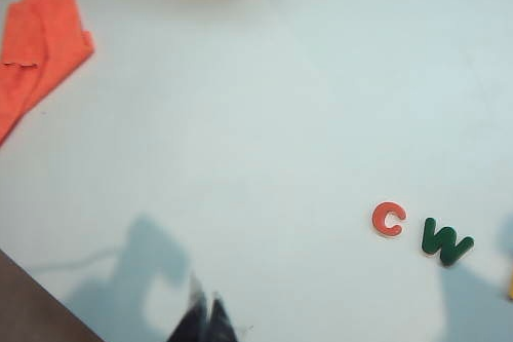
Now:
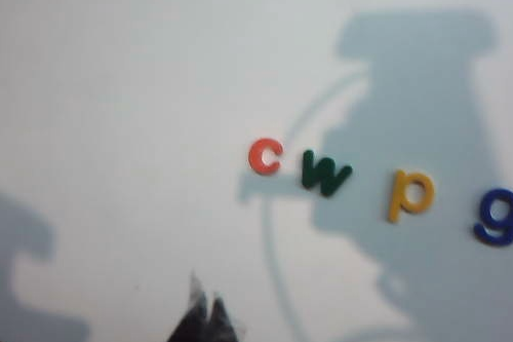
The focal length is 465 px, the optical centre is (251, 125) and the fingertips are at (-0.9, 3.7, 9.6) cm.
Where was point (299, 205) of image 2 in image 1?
[416, 269]
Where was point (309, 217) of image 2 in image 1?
[425, 280]
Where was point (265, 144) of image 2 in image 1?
[389, 208]
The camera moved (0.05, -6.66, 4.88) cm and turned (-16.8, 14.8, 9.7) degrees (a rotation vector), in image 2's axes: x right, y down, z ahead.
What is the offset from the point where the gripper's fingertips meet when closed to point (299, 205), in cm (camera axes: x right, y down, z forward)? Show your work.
Same point in image 1: (416, 269)
Lens distortion: small
Without the rotation = (416, 269) rotated by (16.8, -14.8, -9.7) degrees = (294, 107)
Shift in y = 107 - 205 = -98 px
Pixels from centre = 107 - 125 = -18 px
Depth = (focal length × move down - pixels from centre × move ahead) / shift = (465 × (-6.66) - (-18) × 4.88) / (-98) = (-3096.9 - (-87.84)) / (-98) = -3009.06 / (-98) = 30.7 cm
Right of the camera = (x - centre x) × depth / focal length = (299 - 251) × 30.7 / 465 = 3.2 cm
Down from the camera = (y - centre y) × depth / focal length = (205 - 125) × 30.7 / 465 = 5.3 cm
From the fingertips = (right, down, depth) - fingertips = (3.2, 5.3, 30.7) - (-0.9, 3.7, 9.6) = (4.1, 1.6, 21.1) cm
Between the fingers? no
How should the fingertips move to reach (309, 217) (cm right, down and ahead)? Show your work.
Same point in image 1: (425, 280)
Lens distortion: small
Without the rotation = (425, 280) rotated by (16.8, -14.8, -9.7) degrees = (303, 115)
Shift in y = 115 - 217 = -102 px
Pixels from centre = 115 - 125 = -10 px
Depth = (focal length × move down - pixels from centre × move ahead) / shift = (465 × (-6.66) - (-10) × 4.88) / (-102) = (-3096.9 - (-48.8)) / (-102) = -3048.1 / (-102) = 29.9 cm
Right of the camera = (x - centre x) × depth / focal length = (309 - 251) × 29.9 / 465 = 3.7 cm
Down from the camera = (y - centre y) × depth / focal length = (217 - 125) × 29.9 / 465 = 5.9 cm
From the fingertips = (right, down, depth) - fingertips = (3.7, 5.9, 29.9) - (-0.9, 3.7, 9.6) = (4.6, 2.2, 20.3) cm
Between the fingers? no
